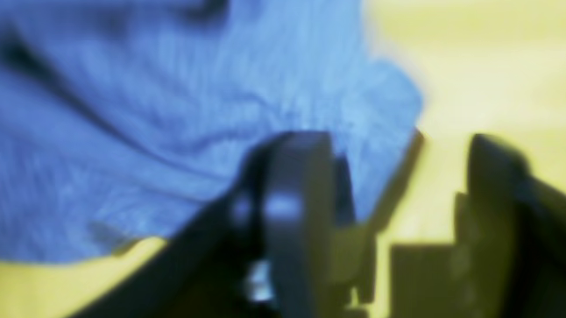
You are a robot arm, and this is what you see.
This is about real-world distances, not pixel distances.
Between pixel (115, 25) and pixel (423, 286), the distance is 0.144 m.
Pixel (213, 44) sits 0.167 m from the camera.
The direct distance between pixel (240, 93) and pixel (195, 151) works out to 0.024 m.
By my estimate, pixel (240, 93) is 0.166 m from the camera.
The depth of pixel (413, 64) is 0.189 m.
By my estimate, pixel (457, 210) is 0.188 m from the camera.
